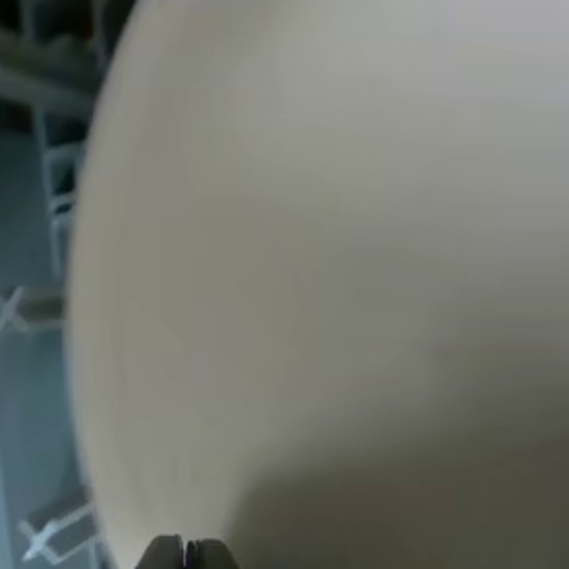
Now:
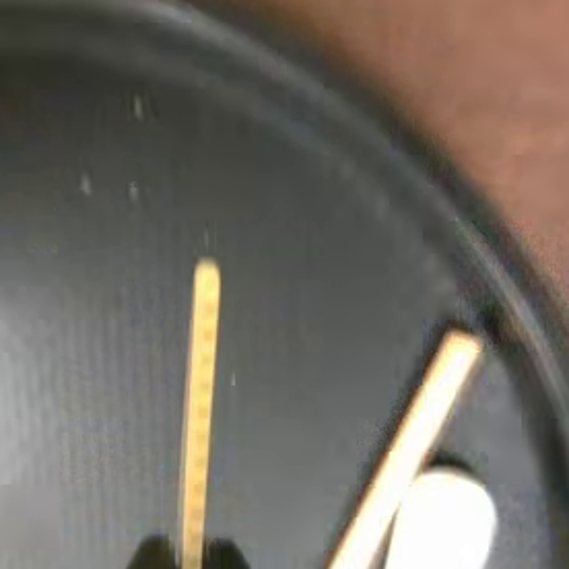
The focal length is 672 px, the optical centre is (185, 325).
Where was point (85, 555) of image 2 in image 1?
out of view
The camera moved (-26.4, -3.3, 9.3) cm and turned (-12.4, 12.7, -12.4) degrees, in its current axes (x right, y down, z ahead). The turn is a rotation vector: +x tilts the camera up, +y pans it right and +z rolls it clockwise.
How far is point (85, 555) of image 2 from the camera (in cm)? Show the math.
Same point in image 1: out of view, so can't triangulate
Depth ≈ 23.2 cm
